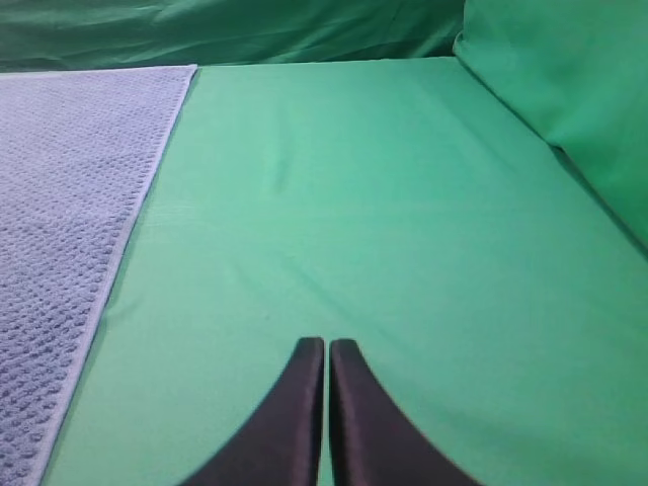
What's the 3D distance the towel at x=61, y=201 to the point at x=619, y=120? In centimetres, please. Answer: The real-world distance between the towel at x=61, y=201 and the point at x=619, y=120 is approximately 40.0 centimetres.
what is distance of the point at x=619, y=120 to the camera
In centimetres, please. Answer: In this image, the depth of the point at x=619, y=120 is roughly 42.0 centimetres.
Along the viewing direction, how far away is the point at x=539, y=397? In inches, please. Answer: The distance from the camera to the point at x=539, y=397 is 12.1 inches.
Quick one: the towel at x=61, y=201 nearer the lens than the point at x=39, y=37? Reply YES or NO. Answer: YES.
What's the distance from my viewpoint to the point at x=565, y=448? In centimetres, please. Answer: Measured from the camera, the point at x=565, y=448 is 28.4 centimetres away.
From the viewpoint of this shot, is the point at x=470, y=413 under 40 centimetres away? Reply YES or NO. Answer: YES.
